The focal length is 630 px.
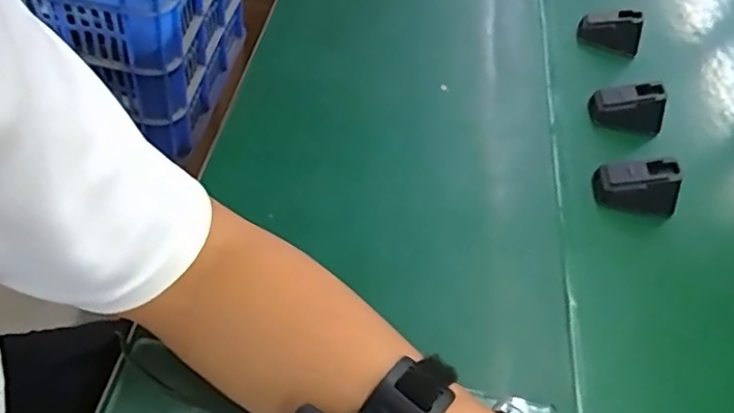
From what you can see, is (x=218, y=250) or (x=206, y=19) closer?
(x=218, y=250)

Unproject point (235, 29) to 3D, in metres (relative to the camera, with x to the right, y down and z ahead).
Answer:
(-0.239, -0.321, 1.141)

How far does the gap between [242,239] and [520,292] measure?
0.752ft

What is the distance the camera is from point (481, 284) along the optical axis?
496 mm

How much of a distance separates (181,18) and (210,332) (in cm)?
59.1

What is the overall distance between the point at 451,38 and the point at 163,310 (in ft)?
1.543

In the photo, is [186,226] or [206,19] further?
[206,19]

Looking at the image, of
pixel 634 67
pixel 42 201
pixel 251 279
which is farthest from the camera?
pixel 634 67

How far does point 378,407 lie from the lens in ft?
1.074

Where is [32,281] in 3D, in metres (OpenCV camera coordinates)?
(-0.163, 0.037, 0.307)

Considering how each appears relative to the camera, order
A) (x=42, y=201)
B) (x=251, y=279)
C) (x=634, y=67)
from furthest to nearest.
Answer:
(x=634, y=67) → (x=251, y=279) → (x=42, y=201)

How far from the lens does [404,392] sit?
1.076ft

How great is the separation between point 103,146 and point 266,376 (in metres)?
0.149

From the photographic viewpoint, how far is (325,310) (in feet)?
1.182

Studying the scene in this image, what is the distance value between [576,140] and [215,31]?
2.099 ft

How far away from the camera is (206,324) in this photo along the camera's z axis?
14.05 inches

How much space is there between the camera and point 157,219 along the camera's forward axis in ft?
1.064

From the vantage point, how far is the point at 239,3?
1128mm

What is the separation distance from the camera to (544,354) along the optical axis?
46.7 centimetres

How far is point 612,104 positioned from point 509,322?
0.268 m

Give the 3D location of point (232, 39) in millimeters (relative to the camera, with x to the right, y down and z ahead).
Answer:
(-245, -303, 1142)

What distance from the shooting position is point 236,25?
3.750 feet

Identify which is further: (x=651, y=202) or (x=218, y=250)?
(x=651, y=202)
